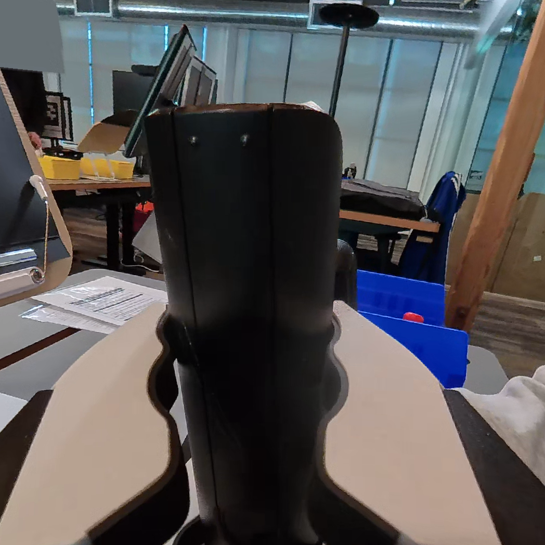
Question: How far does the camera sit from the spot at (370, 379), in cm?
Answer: 9.4 cm or so.

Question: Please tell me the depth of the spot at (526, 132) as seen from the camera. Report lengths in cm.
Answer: Maybe 261.0 cm.

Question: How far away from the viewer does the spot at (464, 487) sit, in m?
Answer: It's about 0.067 m away.

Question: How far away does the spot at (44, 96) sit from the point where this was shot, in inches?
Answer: The depth is 116.6 in.

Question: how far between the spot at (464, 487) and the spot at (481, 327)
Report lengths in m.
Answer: ~3.532 m

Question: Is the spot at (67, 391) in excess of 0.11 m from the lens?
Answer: no

